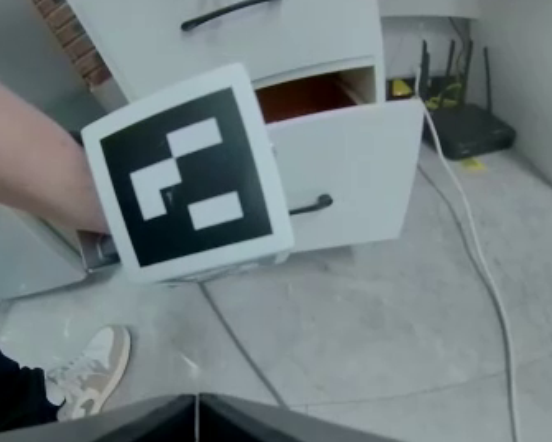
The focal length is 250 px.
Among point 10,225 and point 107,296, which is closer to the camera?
point 10,225

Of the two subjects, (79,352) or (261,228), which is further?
(79,352)

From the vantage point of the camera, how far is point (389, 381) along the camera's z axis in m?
0.285

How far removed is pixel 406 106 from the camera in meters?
0.213

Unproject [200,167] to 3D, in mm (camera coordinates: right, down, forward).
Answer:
(-23, -17, 77)

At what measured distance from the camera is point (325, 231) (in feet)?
1.043

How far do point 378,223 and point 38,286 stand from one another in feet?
2.446

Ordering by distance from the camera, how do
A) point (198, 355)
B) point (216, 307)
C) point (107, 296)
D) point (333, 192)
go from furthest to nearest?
point (107, 296) → point (216, 307) → point (198, 355) → point (333, 192)

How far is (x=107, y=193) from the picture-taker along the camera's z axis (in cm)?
7.4

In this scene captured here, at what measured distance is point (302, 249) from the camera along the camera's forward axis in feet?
1.122

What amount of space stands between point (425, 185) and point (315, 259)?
305 mm

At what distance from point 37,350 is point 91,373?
11.22 inches

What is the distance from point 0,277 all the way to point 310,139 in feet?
2.571

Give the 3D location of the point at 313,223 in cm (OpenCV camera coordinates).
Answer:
(4.5, 0.3, 30.7)

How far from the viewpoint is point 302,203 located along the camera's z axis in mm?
284

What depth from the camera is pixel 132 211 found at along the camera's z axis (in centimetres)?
7.5

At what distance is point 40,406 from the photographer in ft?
0.604

